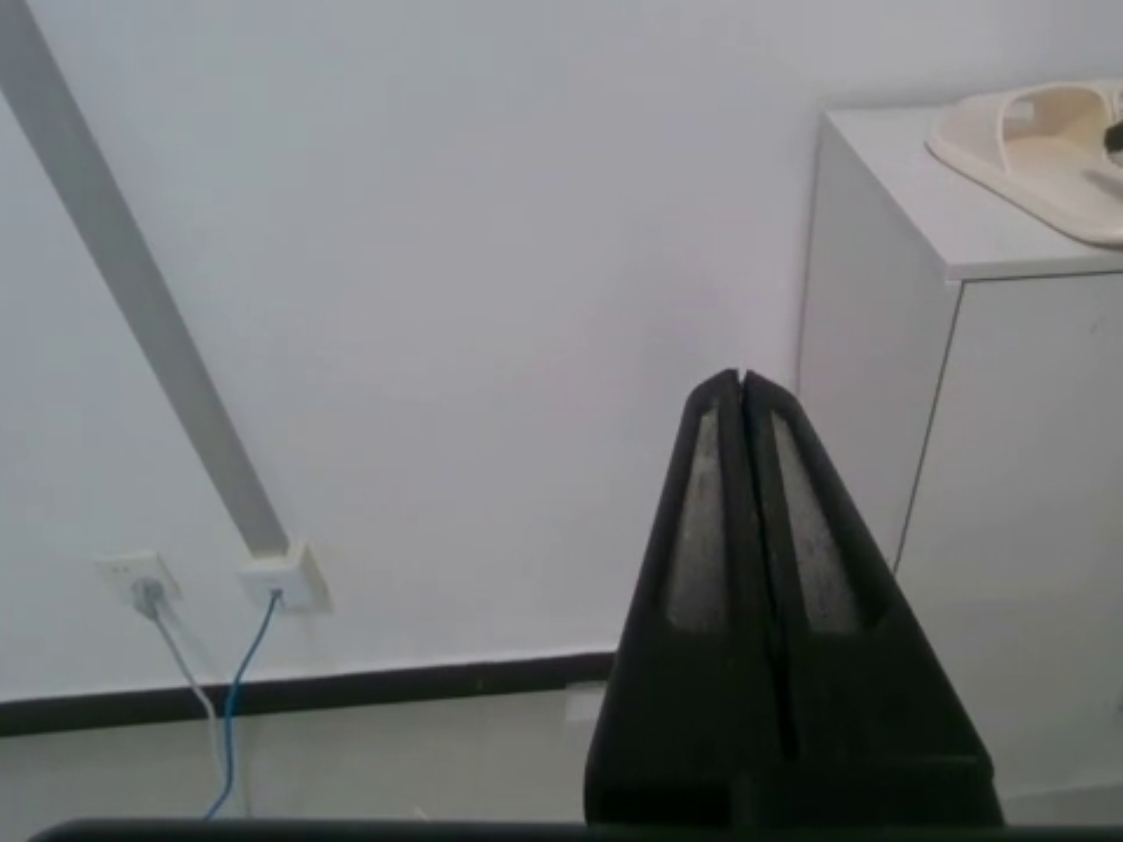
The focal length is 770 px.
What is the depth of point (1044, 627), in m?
0.689
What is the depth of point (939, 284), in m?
0.458
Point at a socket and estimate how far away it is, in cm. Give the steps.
Pixel: (288, 574)
Edge pixels: (257, 600), (319, 573)
Apparent size = √((319 − 257)² + (600 − 573)²) = 68 px
Actual size ≈ 8.3 cm
Distance from the camera = focal length × actual size / apparent size = 770 × 8.3 / 68 = 94.0 cm
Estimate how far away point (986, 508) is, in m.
0.570
